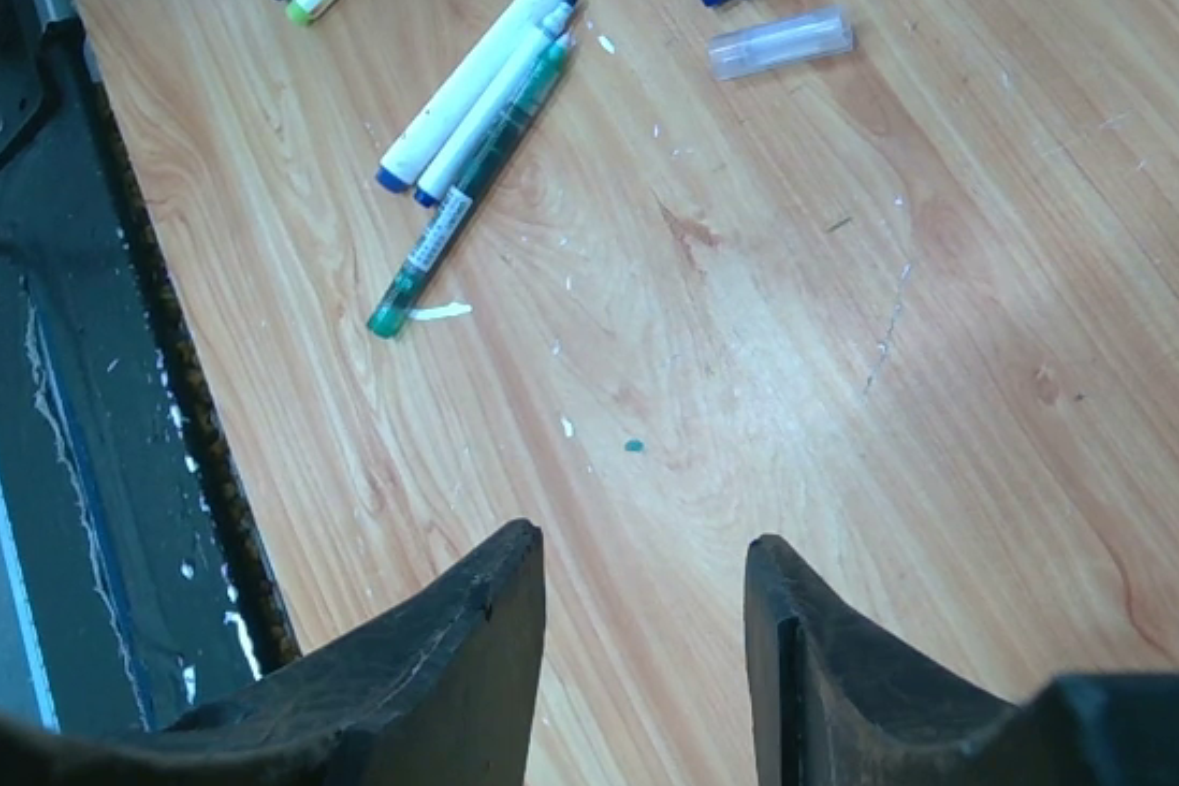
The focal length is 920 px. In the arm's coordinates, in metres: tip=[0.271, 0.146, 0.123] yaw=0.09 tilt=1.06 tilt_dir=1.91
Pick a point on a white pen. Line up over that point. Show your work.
White pen: at (537, 35)
Going straight down, the gripper lands at: (826, 552)
Offset right in the image: about -0.090 m
Offset up in the image: about 0.169 m
Image right, in the arm's axes = (cos(yaw), sin(yaw)) = (cos(0.09), sin(0.09)) = (0.996, 0.090)
Image up, in the arm's axes = (-sin(yaw), cos(yaw)) = (-0.090, 0.996)
Move = offset right * image right + offset up * image up = -0.090 * (0.996, 0.090) + 0.169 * (-0.090, 0.996) = (-0.105, 0.160) m
Goal = tip + move = (0.271, 0.146) + (-0.105, 0.160) = (0.166, 0.306) m
Distance to move = sqrt((-0.105)^2 + 0.160^2) = 0.191 m
Lined up before moving (within 0.02 m)? 0.191 >= 0.02, so no
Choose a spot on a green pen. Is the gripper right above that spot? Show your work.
Green pen: at (456, 207)
Going straight down, the gripper lands at: (826, 552)
Offset right in the image: about -0.123 m
Offset up in the image: about 0.116 m
Image right, in the arm's axes = (cos(yaw), sin(yaw)) = (cos(0.09), sin(0.09)) = (0.996, 0.090)
Image up, in the arm's axes = (-sin(yaw), cos(yaw)) = (-0.090, 0.996)
Move = offset right * image right + offset up * image up = -0.123 * (0.996, 0.090) + 0.116 * (-0.090, 0.996) = (-0.133, 0.104) m
Goal = tip + move = (0.271, 0.146) + (-0.133, 0.104) = (0.138, 0.250) m
Distance to move = sqrt((-0.133)^2 + 0.104^2) = 0.169 m
Lined up (within 0.02 m)? 0.169 >= 0.02, so no
